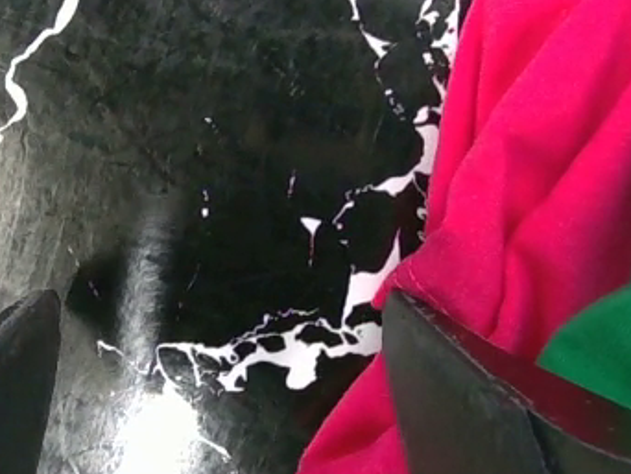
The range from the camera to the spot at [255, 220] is 15.2 cm.
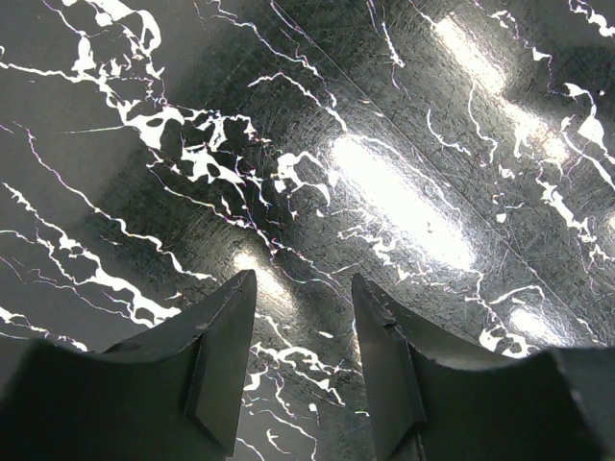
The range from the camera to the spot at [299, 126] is 22.8 cm.
